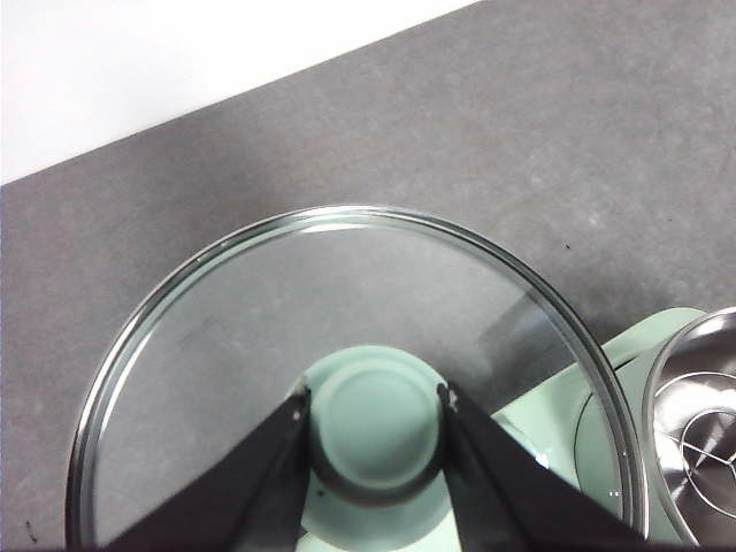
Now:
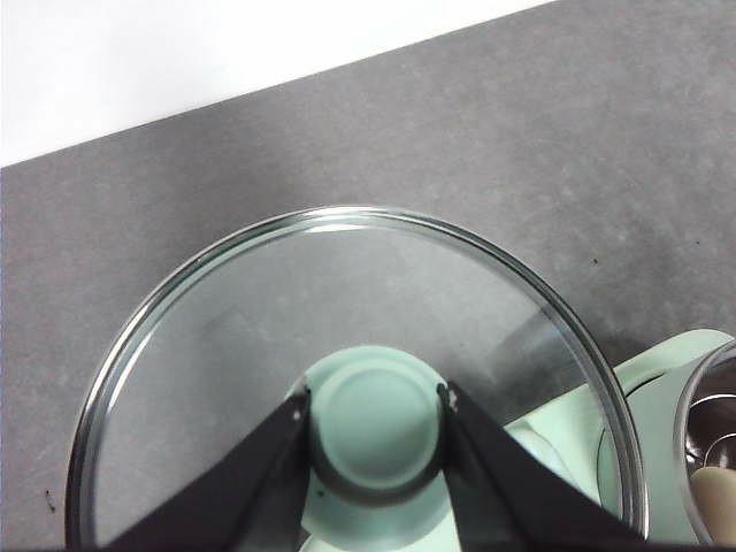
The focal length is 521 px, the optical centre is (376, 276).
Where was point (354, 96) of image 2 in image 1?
[316, 99]
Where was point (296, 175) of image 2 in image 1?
[261, 184]
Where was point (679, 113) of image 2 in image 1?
[644, 91]
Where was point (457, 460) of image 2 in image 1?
on the gripper
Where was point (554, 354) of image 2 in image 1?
[535, 342]
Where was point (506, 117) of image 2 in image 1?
[470, 110]
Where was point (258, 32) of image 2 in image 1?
[210, 44]
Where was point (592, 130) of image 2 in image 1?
[558, 115]
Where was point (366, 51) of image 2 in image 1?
[325, 53]
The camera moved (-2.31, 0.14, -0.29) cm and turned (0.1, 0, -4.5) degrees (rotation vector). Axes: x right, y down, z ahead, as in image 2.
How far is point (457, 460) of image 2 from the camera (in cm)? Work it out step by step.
Match in image 1: it moves with the camera, so can't triangulate
Depth by eye ≈ 10.1 cm
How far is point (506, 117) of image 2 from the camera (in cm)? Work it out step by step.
Match in image 1: (470, 110)
Lens distortion: small
With the camera's turn undone = (470, 110) rotated by (-0.1, 0, 4.5) degrees = (483, 119)
Shift in x = 483 − 506 = -23 px
Pixels from centre = 483 − 376 = 107 px
Depth = (focal length × move right − pixels from centre × move ahead) ÷ shift = (521 × (-2.31) − 107 × (-0.29)) ÷ (-23) = (-1203.51 − (-31.03)) ÷ (-23) = -1172.48 ÷ (-23) = 51.0 cm
